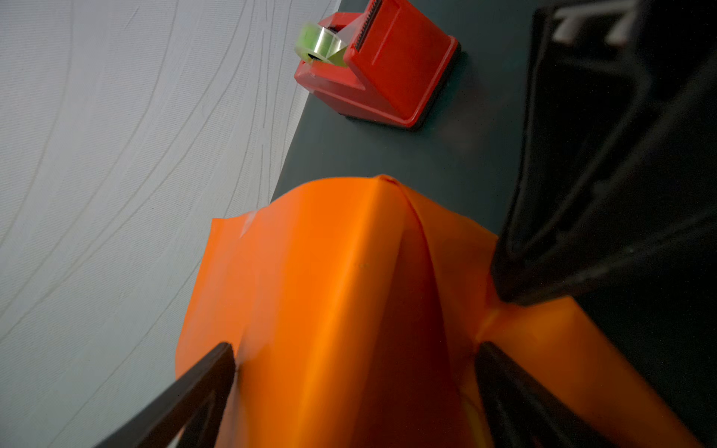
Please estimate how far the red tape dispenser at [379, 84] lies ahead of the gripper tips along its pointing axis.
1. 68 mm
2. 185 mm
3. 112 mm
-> 3
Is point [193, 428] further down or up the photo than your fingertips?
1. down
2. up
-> 1
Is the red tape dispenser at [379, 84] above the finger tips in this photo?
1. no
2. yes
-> 2
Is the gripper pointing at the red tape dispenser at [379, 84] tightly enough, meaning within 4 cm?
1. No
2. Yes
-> 1
